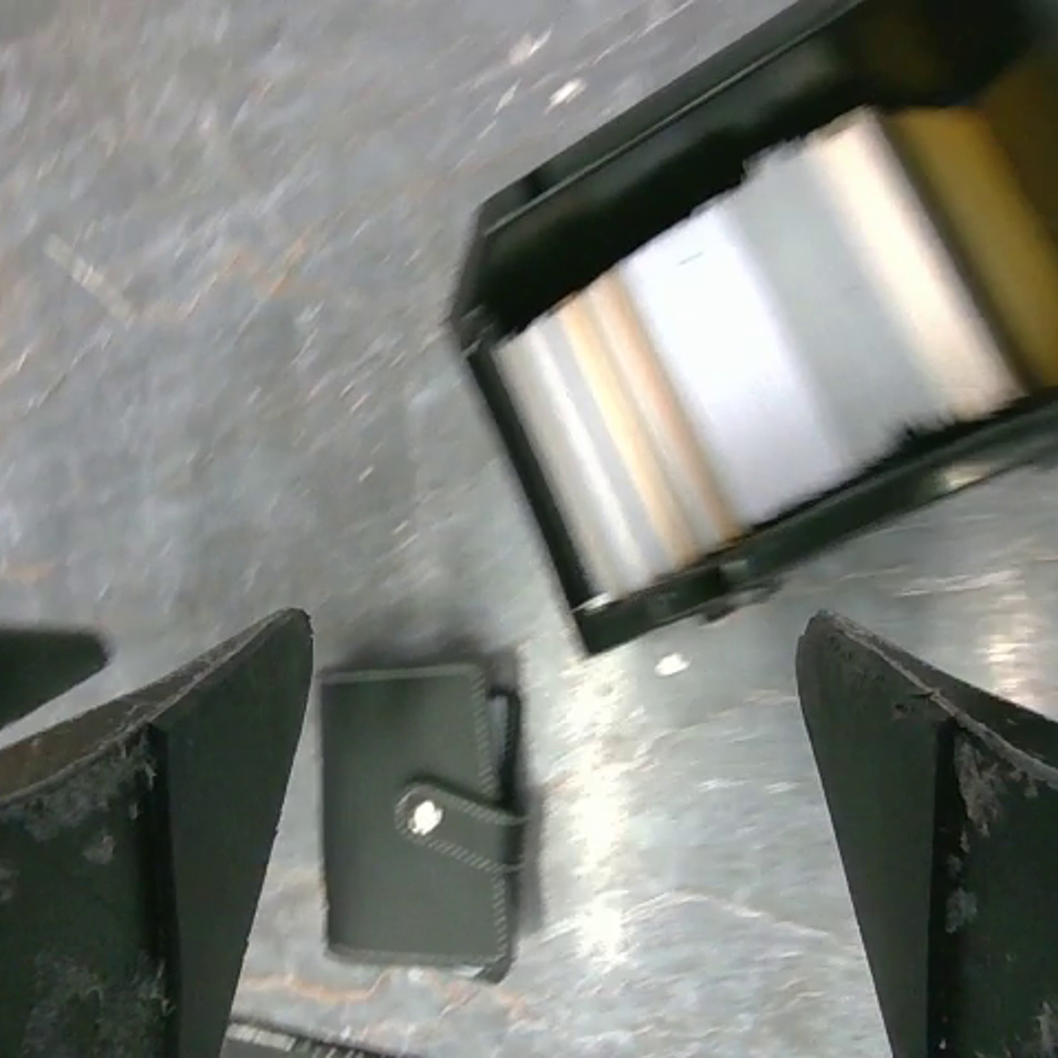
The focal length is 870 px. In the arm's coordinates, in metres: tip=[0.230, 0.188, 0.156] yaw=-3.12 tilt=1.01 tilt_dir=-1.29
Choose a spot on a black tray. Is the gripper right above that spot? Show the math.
Black tray: at (814, 65)
Going straight down, the gripper lands at: (656, 621)
Offset right in the picture ≈ 0.042 m
Offset up in the picture ≈ 0.137 m
Picture right, in the arm's axes = (cos(yaw), sin(yaw)) = (cos(-3.12), sin(-3.12)) = (-1.000, -0.022)
Picture up, in the arm's axes = (-sin(yaw), cos(yaw)) = (0.022, -1.000)
Move = offset right × picture right + offset up × picture up = 0.042 × (-1.000, -0.022) + 0.137 × (0.022, -1.000) = (-0.039, -0.138) m
Target = tip + move = (0.230, 0.188) + (-0.039, -0.138) = (0.191, 0.050) m
Length of the move = √((-0.039)² + (-0.138)²) = 0.143 m
Lined up (within 0.02 m)? 0.143 ≥ 0.02, so no
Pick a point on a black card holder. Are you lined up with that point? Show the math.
Black card holder: at (422, 814)
Going straight down, the gripper lands at: (656, 621)
Offset right in the picture ≈ -0.098 m
Offset up in the picture ≈ -0.068 m
Picture right, in the arm's axes = (cos(yaw), sin(yaw)) = (cos(-3.12), sin(-3.12)) = (-1.000, -0.022)
Picture up, in the arm's axes = (-sin(yaw), cos(yaw)) = (0.022, -1.000)
Move = offset right × picture right + offset up × picture up = -0.098 × (-1.000, -0.022) + (-0.068) × (0.022, -1.000) = (0.097, 0.070) m
Target = tip + move = (0.230, 0.188) + (0.097, 0.070) = (0.327, 0.258) m
Length of the move = √(0.097² + 0.070²) = 0.120 m
Lined up (within 0.02 m)? 0.120 ≥ 0.02, so no
